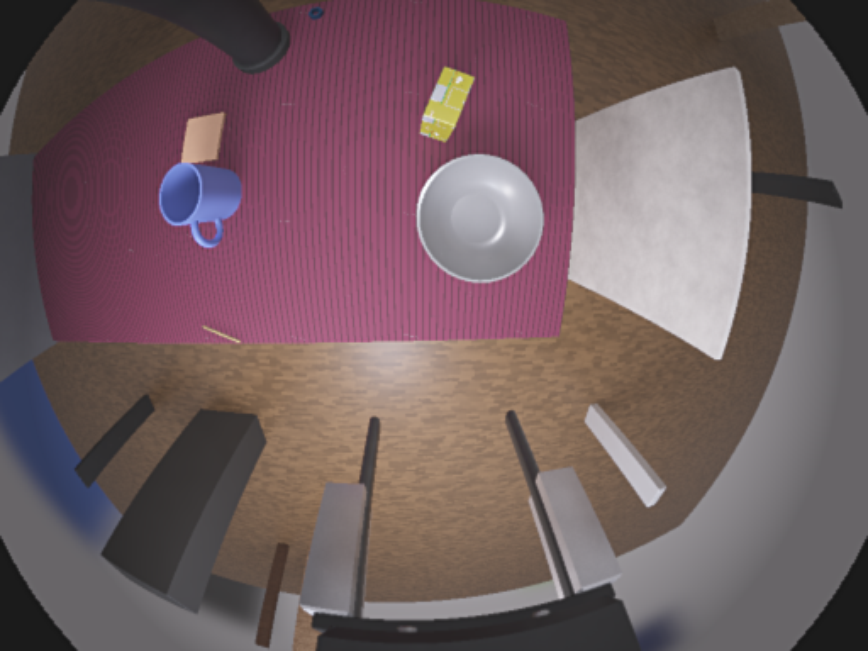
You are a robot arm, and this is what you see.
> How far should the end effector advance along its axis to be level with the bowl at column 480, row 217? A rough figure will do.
About 28 centimeters, forward only.
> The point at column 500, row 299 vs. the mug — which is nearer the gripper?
Looks like the point at column 500, row 299.
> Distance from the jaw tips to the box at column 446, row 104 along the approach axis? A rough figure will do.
Something like 21 centimeters.
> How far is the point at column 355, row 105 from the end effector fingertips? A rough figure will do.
Around 39 centimeters, I'd say.
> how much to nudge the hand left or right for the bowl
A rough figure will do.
My estimate is 7 centimeters to the right.
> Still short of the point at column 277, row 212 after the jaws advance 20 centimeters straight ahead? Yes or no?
yes
